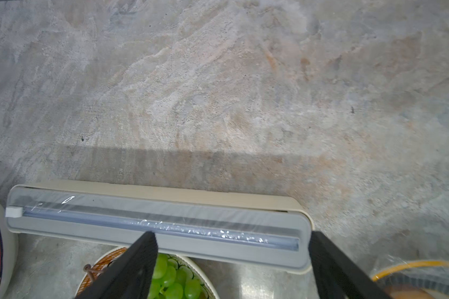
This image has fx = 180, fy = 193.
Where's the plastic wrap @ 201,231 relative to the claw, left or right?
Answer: left
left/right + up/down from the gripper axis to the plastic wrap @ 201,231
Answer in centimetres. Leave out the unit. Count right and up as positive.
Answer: (-3.6, -7.1)
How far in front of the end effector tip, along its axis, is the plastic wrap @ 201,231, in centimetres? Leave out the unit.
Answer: 5.9
